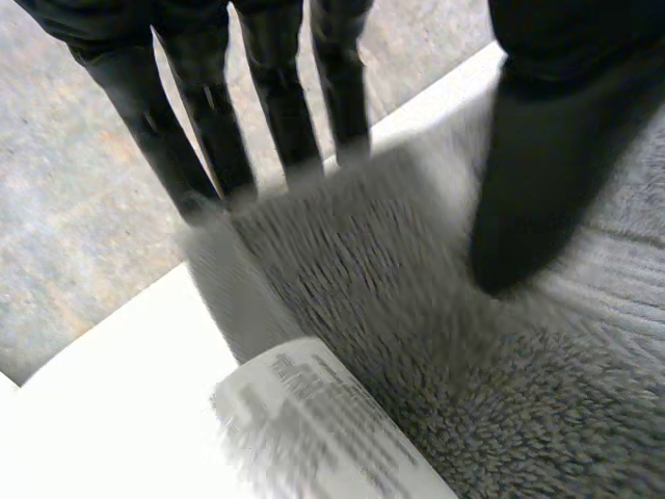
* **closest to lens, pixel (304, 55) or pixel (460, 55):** Pixel (304, 55)
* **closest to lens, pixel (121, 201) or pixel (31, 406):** Pixel (31, 406)
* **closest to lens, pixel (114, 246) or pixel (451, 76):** Pixel (114, 246)
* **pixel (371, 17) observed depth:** 53.3 centimeters
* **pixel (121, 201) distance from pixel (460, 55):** 50.3 centimeters
